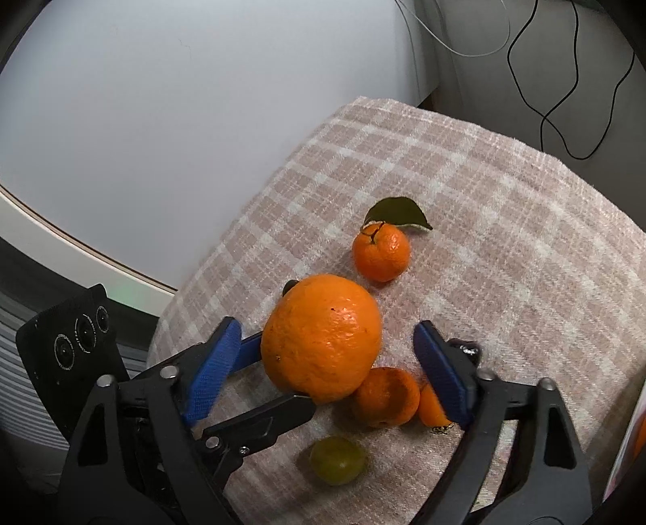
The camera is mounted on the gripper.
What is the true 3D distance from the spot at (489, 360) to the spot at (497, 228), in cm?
8.9 cm.
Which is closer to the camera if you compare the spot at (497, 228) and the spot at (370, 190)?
The spot at (497, 228).
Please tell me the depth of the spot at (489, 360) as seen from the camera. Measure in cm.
11.5 cm.
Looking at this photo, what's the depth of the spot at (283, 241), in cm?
21.5 cm.
